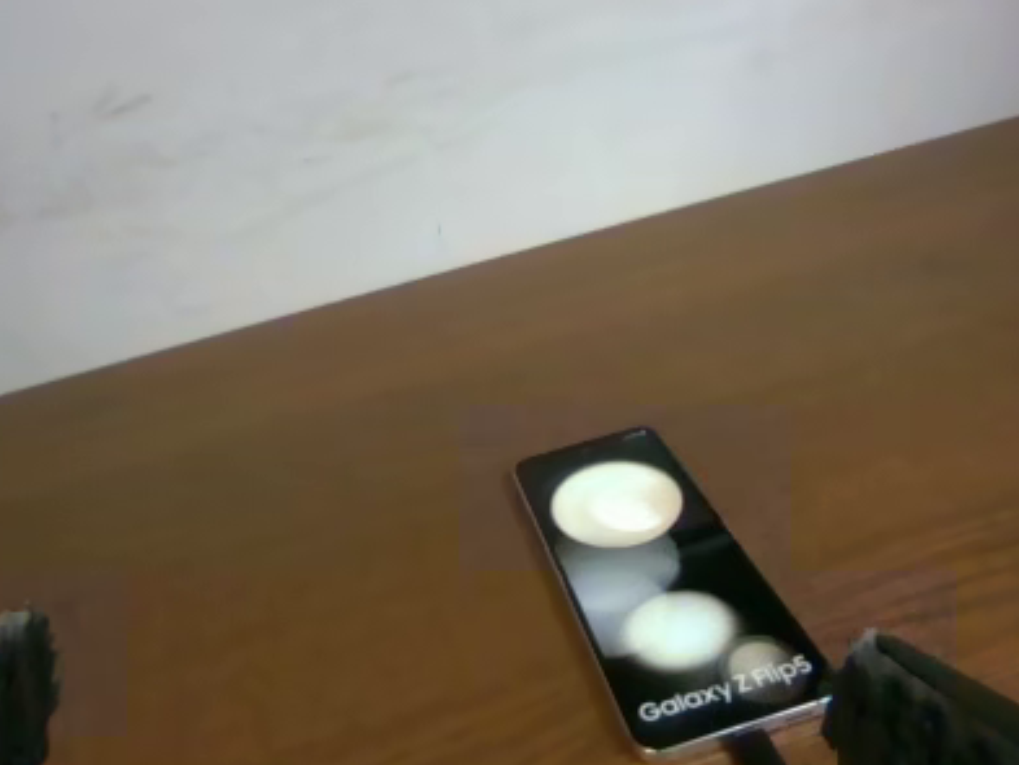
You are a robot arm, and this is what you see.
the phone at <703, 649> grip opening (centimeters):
7.1
